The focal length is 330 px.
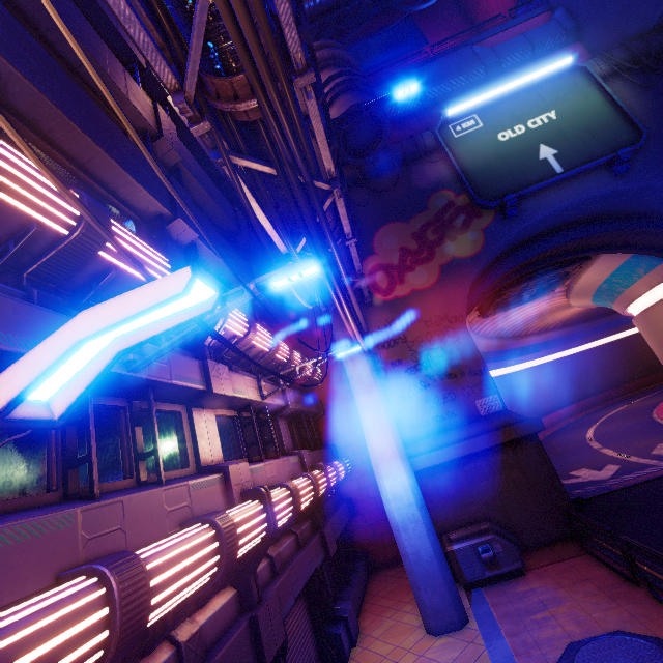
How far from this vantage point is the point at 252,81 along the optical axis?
3832mm

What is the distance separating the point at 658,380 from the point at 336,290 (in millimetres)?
62417

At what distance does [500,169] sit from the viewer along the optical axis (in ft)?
51.0

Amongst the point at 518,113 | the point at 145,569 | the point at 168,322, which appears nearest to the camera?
the point at 168,322

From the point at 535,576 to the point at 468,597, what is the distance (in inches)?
80.5

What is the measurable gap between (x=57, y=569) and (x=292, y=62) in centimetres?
722

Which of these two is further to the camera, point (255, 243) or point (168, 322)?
point (255, 243)

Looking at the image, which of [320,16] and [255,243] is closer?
[255,243]

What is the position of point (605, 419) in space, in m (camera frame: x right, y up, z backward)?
(28.05, -8.96, -33.94)

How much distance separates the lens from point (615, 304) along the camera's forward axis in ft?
88.9

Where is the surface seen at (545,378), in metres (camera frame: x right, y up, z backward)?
(29.66, -6.54, -45.97)

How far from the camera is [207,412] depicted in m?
7.46

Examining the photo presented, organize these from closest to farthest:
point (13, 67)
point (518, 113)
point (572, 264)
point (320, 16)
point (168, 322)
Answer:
point (168, 322) → point (13, 67) → point (518, 113) → point (572, 264) → point (320, 16)

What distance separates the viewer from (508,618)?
8336 millimetres

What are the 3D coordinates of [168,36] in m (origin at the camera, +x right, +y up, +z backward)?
(-2.62, 4.73, -5.32)

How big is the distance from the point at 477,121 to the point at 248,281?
46.1 ft

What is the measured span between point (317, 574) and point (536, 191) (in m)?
17.6

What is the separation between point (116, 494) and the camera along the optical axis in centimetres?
428

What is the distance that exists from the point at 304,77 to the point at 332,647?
13.1 m

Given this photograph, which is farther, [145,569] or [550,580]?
[550,580]

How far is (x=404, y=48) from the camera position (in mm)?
34188

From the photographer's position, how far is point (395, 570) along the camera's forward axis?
1364cm

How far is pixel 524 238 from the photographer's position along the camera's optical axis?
55.3 feet
